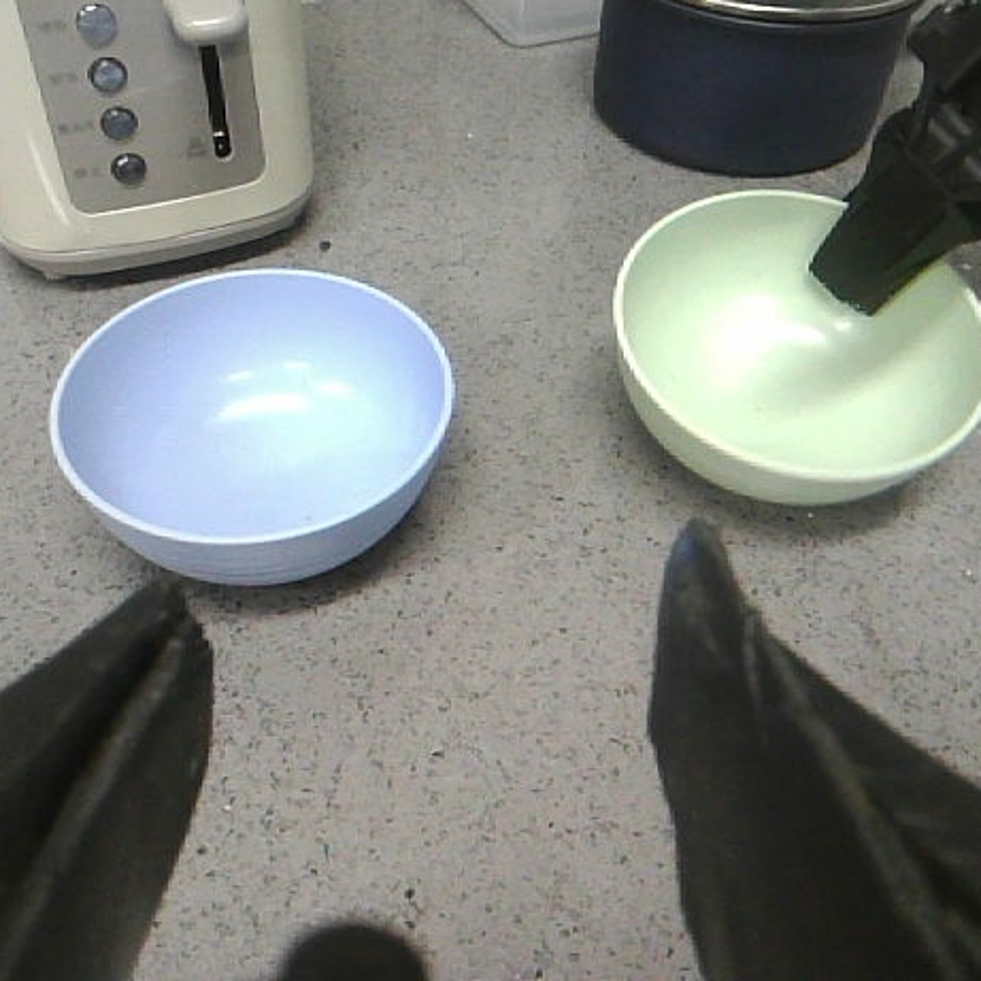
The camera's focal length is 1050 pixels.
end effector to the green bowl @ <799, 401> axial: 30.5 centimetres.
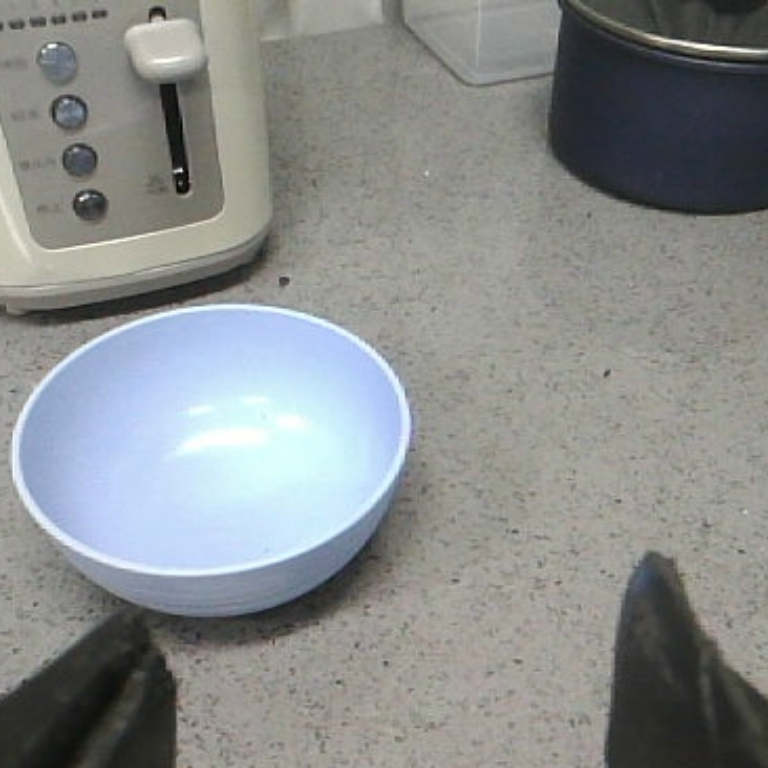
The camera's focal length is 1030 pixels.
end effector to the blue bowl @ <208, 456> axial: 28.1 centimetres.
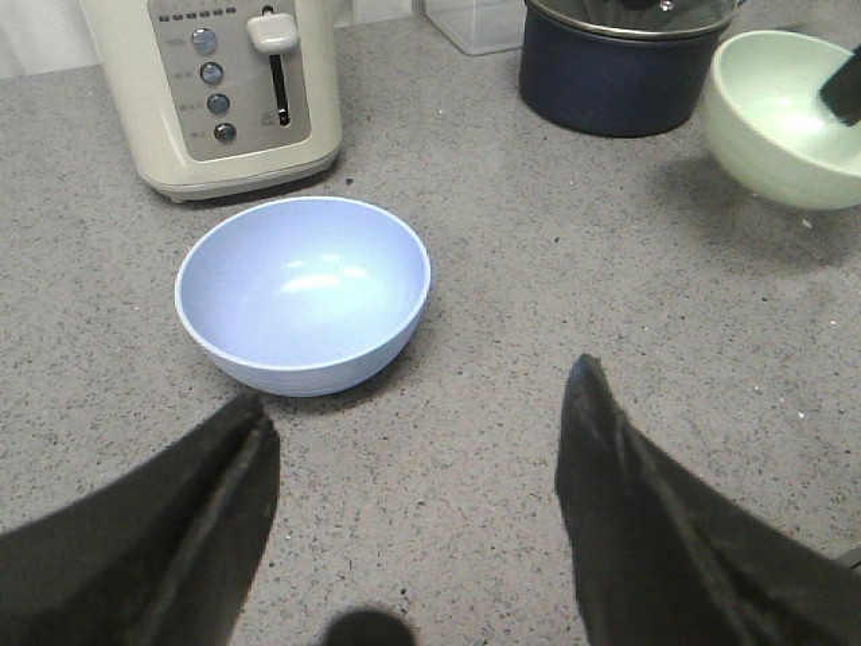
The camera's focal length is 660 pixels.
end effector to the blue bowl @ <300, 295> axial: 28.0 centimetres.
